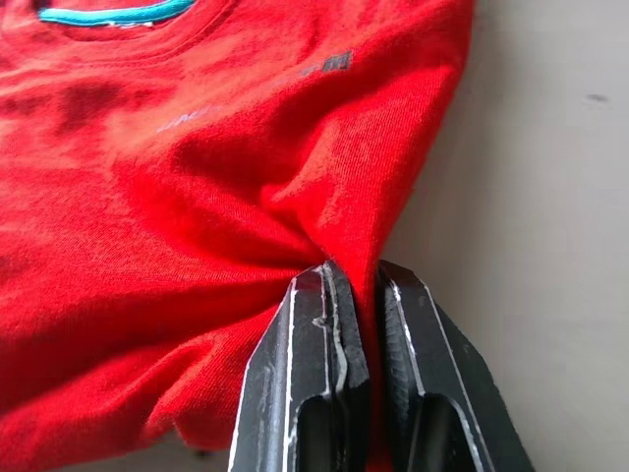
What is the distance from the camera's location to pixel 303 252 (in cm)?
9.6

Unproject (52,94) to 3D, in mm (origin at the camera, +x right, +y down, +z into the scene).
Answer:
(-106, -57, 154)

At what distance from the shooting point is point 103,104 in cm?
14.7

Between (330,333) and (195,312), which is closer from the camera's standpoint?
(330,333)

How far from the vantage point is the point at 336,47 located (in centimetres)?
11.6

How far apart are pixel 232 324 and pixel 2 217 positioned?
9.0cm

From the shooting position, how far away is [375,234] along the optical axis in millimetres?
81

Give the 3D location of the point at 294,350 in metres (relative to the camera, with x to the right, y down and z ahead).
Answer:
(-0.003, 0.019, 0.063)

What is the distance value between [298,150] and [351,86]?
23 mm

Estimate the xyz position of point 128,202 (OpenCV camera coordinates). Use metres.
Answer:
(-0.056, -0.010, 0.114)

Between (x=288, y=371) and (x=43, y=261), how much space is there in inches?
3.57

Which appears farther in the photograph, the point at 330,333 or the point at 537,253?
the point at 537,253

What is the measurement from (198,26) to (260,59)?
4.5 centimetres

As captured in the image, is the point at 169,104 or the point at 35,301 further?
the point at 169,104

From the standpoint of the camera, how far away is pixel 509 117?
0.12 m

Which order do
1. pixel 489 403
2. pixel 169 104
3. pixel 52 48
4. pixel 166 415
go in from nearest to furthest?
pixel 489 403
pixel 166 415
pixel 169 104
pixel 52 48

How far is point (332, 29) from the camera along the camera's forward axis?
128mm

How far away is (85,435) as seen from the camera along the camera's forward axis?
0.09 m

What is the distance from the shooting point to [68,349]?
0.326 ft

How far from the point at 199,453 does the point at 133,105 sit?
12.1cm

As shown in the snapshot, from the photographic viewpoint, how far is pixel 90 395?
0.09 meters

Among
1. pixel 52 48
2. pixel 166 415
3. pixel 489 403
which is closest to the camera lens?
pixel 489 403

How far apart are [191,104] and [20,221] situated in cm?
6.6
